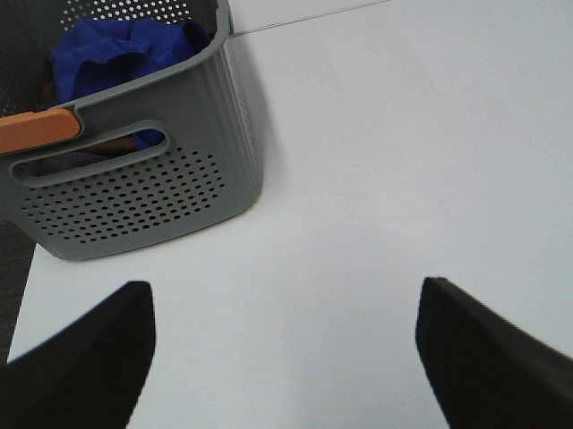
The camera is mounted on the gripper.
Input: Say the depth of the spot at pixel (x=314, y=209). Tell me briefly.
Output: I'd say 0.455 m.
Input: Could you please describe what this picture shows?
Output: A grey perforated basket with an orange handle piece holds crumpled blue fabric and stands on a plain white surface, with dark gripper fingers visible at the bottom edge.
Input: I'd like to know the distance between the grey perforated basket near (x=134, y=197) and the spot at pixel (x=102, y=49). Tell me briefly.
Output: I'd say 0.237 m.
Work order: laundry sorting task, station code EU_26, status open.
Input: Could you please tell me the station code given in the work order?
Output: The station code is EU_26.
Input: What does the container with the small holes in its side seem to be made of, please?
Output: It seems to be made of plastic.
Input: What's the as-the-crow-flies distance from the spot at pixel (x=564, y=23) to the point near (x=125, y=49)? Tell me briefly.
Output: That's roughly 0.566 m.
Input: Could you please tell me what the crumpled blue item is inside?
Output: The crumpled blue item is inside the grey basket.
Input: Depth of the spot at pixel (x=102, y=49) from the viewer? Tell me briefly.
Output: Somewhere near 0.526 m.
